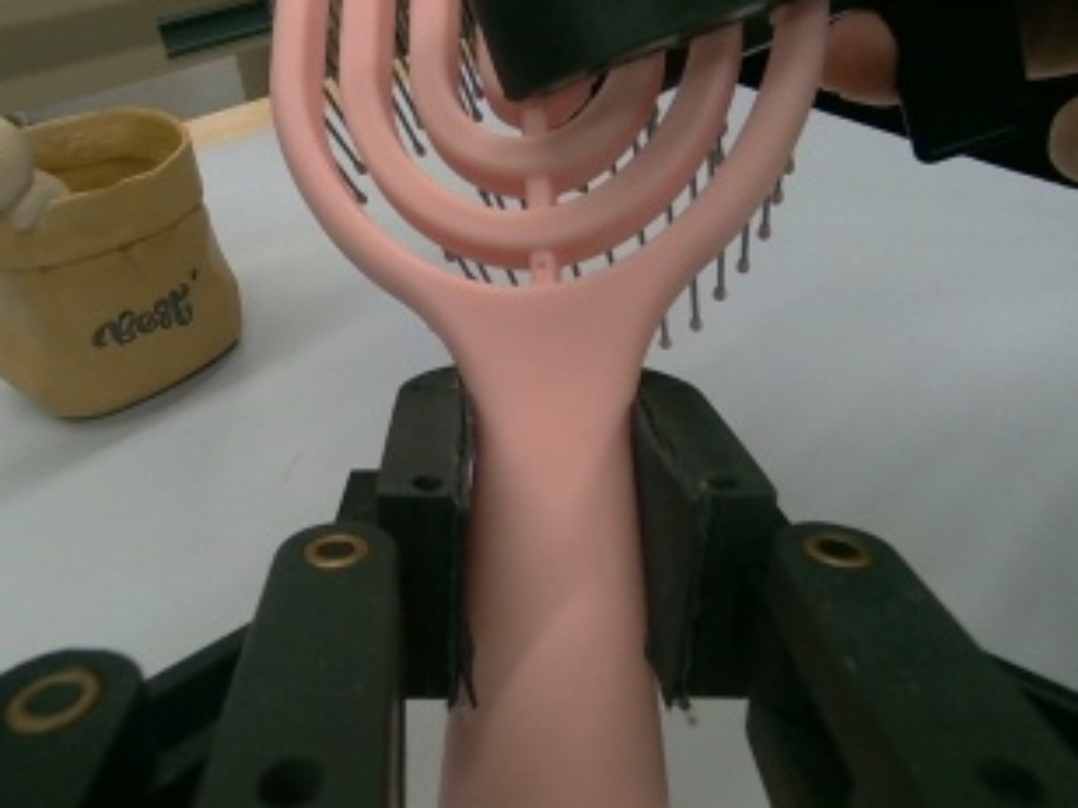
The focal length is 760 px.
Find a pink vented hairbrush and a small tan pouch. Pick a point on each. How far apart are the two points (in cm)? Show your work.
Pink vented hairbrush: pixel (582, 166), depth ≈ 8.7 cm
Small tan pouch: pixel (106, 288), depth ≈ 23.2 cm
Gap in the image plane ≈ 12.4 cm
Depth gap = 23.2 - 8.7 = 14.5 cm
Total distance = sqrt(gap in the image plane^2 + depth gap^2) = sqrt(12.4^2 + 14.5^2) = 19.1 cm
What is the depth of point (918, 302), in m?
0.289
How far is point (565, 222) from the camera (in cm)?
8.4
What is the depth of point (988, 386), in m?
0.253
